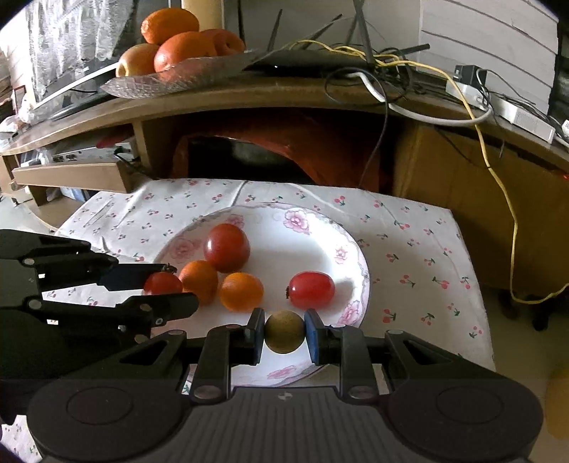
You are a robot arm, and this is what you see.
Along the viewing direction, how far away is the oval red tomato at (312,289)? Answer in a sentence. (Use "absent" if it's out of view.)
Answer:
The range from the camera to the oval red tomato at (312,289) is 19.2cm.
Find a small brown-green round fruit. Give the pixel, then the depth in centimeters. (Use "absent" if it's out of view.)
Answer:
(285,332), 12.6cm
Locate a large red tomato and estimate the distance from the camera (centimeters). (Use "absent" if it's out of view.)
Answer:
(227,248), 21.4cm
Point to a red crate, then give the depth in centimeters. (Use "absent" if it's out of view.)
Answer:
absent
